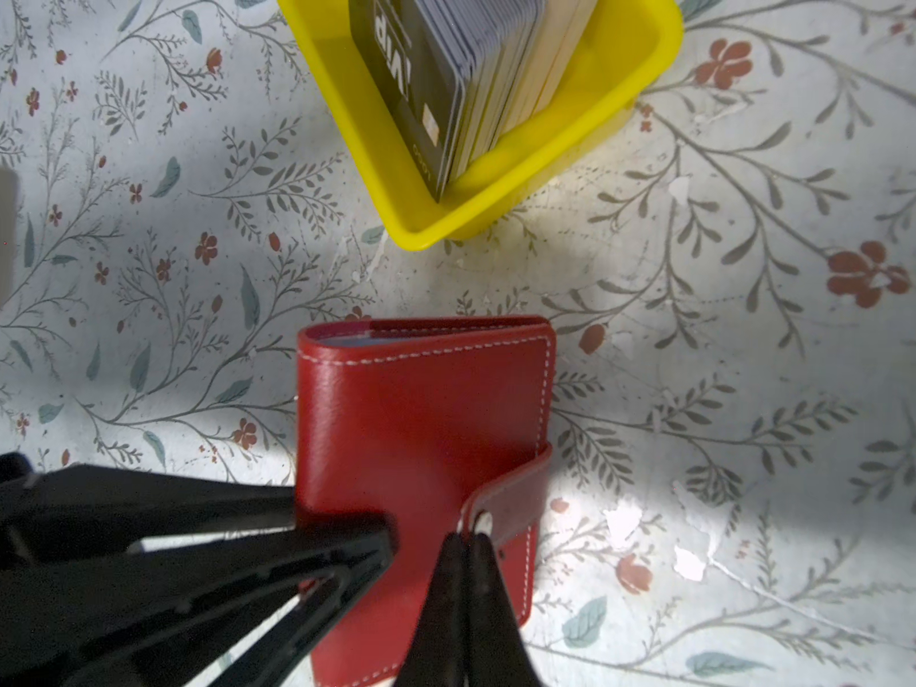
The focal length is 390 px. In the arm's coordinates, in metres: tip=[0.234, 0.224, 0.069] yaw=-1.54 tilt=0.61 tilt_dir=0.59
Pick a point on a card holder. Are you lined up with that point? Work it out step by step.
Card holder: at (414, 411)
Spot straight below the gripper: (500, 521)
Error right in the picture: about -0.014 m
Error up in the picture: about 0.033 m
Picture right, in the arm's axes = (cos(yaw), sin(yaw)) = (cos(-1.54), sin(-1.54)) = (0.031, -1.000)
Picture up, in the arm's axes = (-sin(yaw), cos(yaw)) = (1.000, 0.031)
Move = error right * picture right + error up * picture up = -0.014 * (0.031, -1.000) + 0.033 * (1.000, 0.031) = (0.033, 0.015) m
New position = tip + move = (0.234, 0.224) + (0.033, 0.015) = (0.267, 0.239) m
Length of the move = sqrt(0.033^2 + 0.015^2) = 0.036 m
Lined up (within 0.02 m)? 0.036 >= 0.02, so no
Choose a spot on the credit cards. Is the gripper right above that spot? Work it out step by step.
Credit cards: at (462, 72)
Spot straight below the gripper: (500, 521)
Error right in the picture: about -0.007 m
Error up in the picture: about 0.121 m
Picture right, in the arm's axes = (cos(yaw), sin(yaw)) = (cos(-1.54), sin(-1.54)) = (0.031, -1.000)
Picture up, in the arm's axes = (-sin(yaw), cos(yaw)) = (1.000, 0.031)
Move = error right * picture right + error up * picture up = -0.007 * (0.031, -1.000) + 0.121 * (1.000, 0.031) = (0.121, 0.011) m
New position = tip + move = (0.234, 0.224) + (0.121, 0.011) = (0.355, 0.235) m
Length of the move = sqrt(0.121^2 + 0.011^2) = 0.121 m
Lined up (within 0.02 m)? 0.121 >= 0.02, so no
